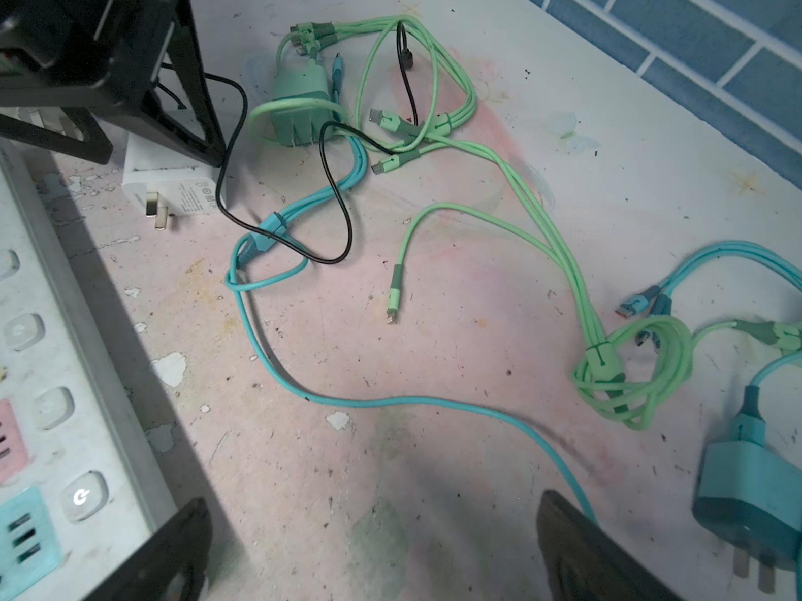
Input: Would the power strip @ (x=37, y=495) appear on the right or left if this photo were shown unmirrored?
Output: left
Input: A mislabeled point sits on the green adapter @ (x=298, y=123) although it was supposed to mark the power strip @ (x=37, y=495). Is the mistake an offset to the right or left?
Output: right
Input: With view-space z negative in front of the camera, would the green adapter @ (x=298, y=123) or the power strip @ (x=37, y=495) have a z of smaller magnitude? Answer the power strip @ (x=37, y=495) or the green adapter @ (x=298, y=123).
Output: the power strip
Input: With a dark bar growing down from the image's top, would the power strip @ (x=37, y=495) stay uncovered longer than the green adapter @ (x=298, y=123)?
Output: yes
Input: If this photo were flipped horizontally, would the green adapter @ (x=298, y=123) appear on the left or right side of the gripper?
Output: right
